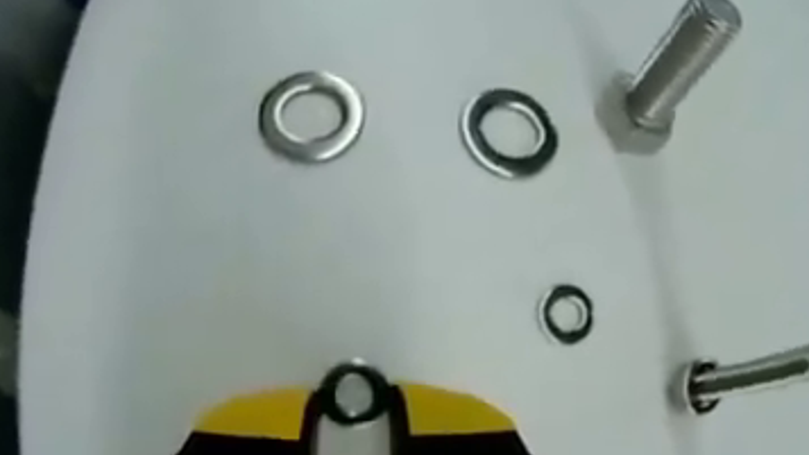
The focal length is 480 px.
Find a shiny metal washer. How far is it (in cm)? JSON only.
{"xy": [309, 150], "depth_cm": 15.9}
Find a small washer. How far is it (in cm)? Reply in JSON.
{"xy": [526, 166], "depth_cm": 15.4}
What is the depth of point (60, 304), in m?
0.136
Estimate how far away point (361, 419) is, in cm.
12.0
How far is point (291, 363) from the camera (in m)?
0.128
